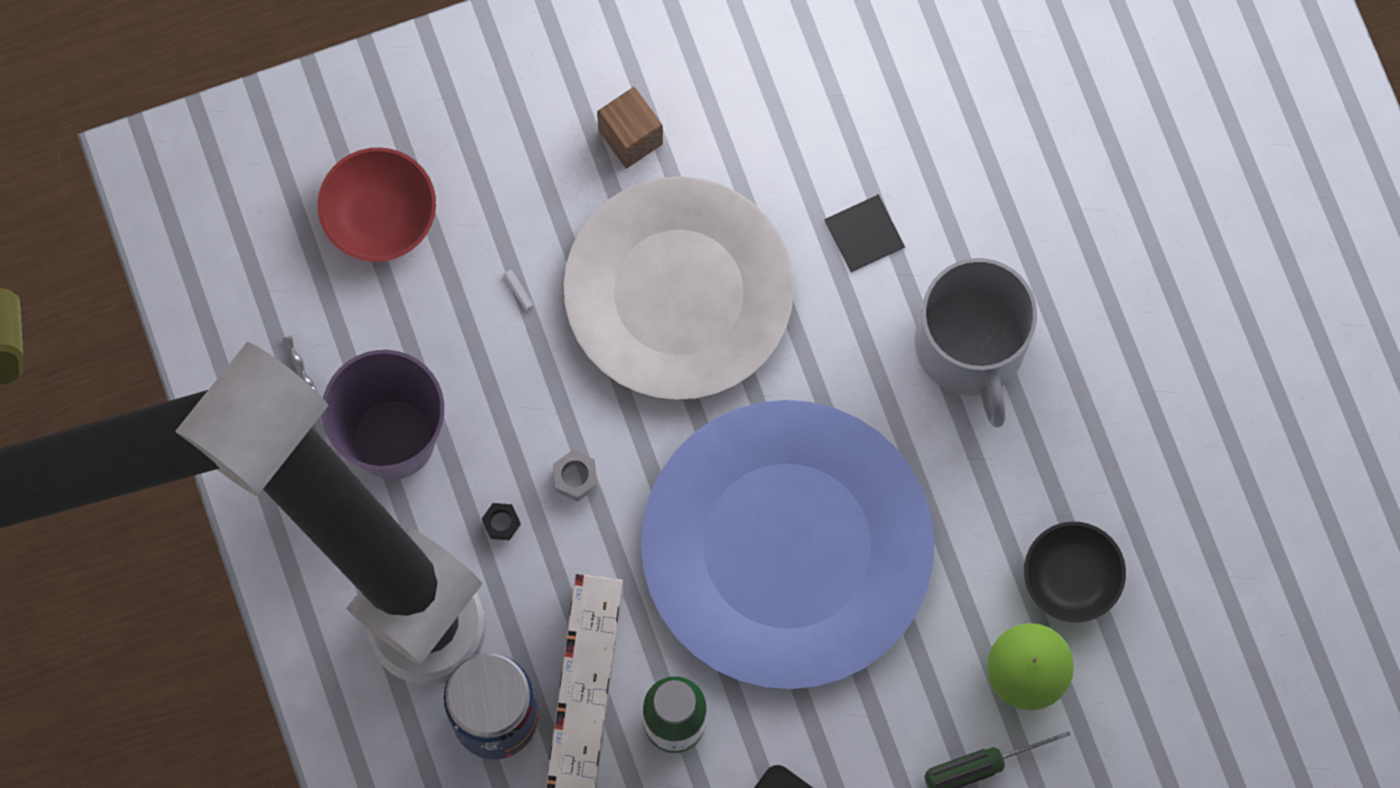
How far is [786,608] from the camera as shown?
2777mm

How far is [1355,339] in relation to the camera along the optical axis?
283.0 cm

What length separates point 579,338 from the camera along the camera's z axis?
2.81 metres

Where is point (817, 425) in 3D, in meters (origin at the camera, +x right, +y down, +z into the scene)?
(0.090, 0.024, 2.800)

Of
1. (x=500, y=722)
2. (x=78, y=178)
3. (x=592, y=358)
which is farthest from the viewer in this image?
(x=78, y=178)

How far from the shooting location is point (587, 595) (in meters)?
2.73

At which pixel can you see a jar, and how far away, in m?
(491,706), 2.636 m

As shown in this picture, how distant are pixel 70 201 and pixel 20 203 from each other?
0.162 ft

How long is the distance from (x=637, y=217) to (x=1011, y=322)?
300 mm

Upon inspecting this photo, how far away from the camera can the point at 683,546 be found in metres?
2.78

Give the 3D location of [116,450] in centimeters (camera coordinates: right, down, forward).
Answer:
(-37.5, 3.6, 235.3)

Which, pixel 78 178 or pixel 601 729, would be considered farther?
pixel 78 178

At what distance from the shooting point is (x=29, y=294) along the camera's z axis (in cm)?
360.7

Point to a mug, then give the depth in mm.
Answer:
(976, 330), 2826 mm

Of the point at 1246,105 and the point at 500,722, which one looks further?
the point at 1246,105

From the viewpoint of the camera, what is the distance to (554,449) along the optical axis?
2.81m

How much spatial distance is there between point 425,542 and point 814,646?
1.086 feet

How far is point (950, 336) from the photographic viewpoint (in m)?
2.83

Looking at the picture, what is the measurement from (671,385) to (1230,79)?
19.90 inches
